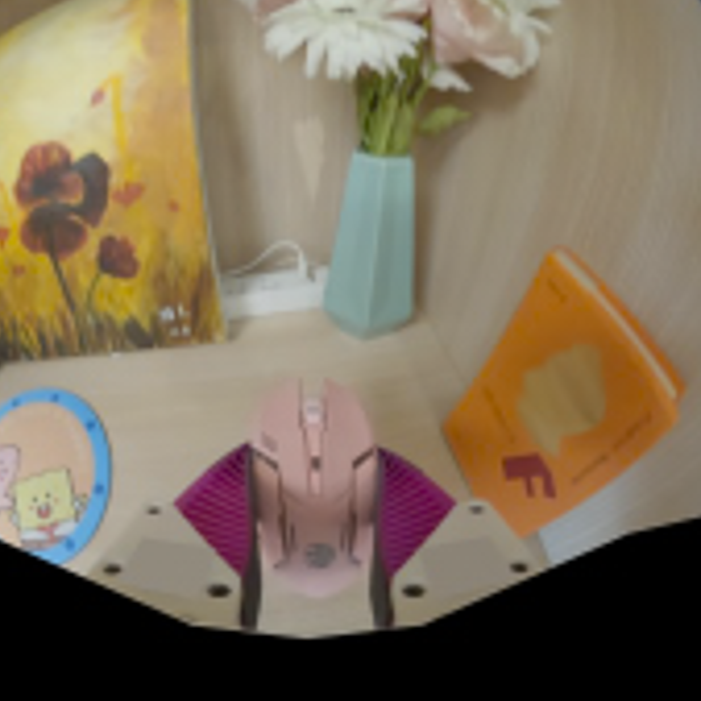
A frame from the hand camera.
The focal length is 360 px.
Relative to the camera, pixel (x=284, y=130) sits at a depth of 0.338m.
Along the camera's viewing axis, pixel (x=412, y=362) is 0.389m out.
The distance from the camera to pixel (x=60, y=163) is 0.216m.
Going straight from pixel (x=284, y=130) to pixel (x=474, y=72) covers 0.214m.
